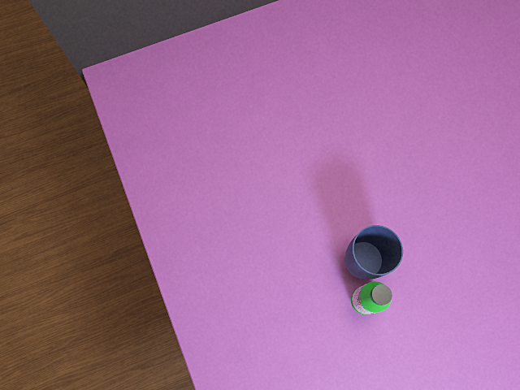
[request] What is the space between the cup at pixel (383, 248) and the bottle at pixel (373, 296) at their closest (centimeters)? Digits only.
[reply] 0.7
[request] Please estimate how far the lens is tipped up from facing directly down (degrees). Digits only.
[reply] 16
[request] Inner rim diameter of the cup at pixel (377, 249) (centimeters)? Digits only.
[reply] 7.5
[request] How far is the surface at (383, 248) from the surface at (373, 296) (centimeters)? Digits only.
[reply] 13.8
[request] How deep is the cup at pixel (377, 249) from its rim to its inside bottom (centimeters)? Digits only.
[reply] 10.6
